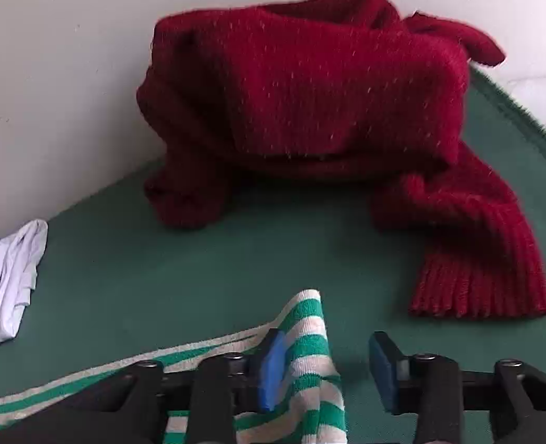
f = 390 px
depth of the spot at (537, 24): 32.0 cm
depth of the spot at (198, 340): 20.0 cm
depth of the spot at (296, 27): 20.2 cm
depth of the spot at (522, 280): 13.2 cm
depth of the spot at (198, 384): 7.8 cm
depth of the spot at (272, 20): 20.3 cm
